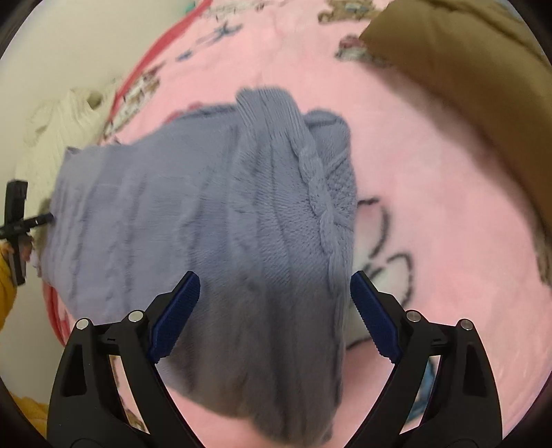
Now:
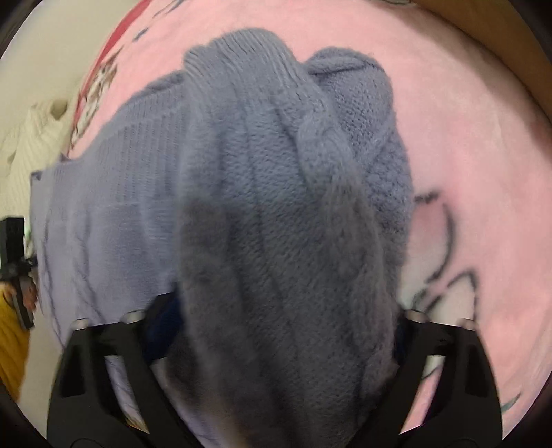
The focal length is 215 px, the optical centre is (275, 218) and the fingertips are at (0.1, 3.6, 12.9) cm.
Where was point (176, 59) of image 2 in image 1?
[215, 89]
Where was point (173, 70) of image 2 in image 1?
[217, 101]
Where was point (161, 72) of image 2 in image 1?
[204, 98]
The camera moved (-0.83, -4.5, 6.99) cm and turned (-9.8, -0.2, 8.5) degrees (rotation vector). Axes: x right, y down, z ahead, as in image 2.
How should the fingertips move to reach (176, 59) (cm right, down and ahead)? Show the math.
Same point in image 1: (215, 89)
Lens distortion: too large to triangulate
Depth ~ 18.4 cm
Right of the camera ~ -12.0 cm
Down from the camera ~ -19.3 cm
From the fingertips = (right, down, depth) - fingertips = (-12.0, -19.3, 18.4) - (0.1, 3.6, 12.9) = (-12.1, -22.9, 5.5) cm
Would the fingertips close on that exact spot? no
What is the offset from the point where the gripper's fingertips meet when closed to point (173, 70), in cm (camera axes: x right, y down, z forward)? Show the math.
Same point in image 1: (217, 101)
Lens distortion: too large to triangulate
Depth ~ 18.2 cm
Right of the camera ~ -11.8 cm
Down from the camera ~ -17.1 cm
From the fingertips = (right, down, depth) - fingertips = (-11.8, -17.1, 18.2) - (0.1, 3.6, 12.9) = (-11.9, -20.7, 5.3) cm
Would the fingertips close on that exact spot? no
